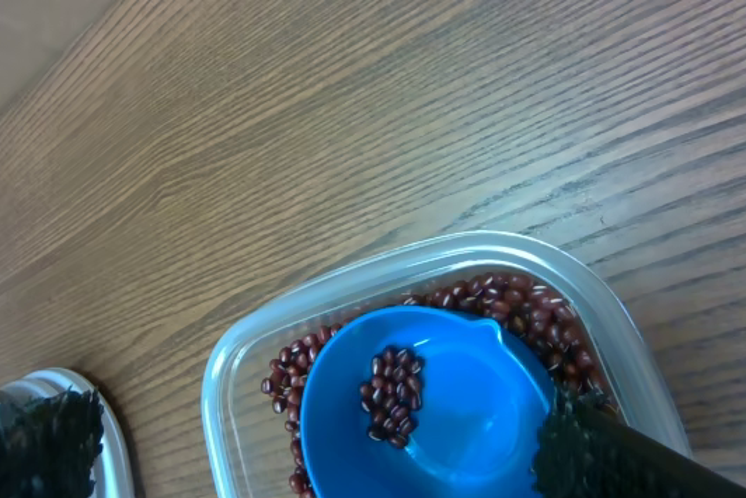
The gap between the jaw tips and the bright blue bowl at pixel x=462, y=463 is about 11 cm.
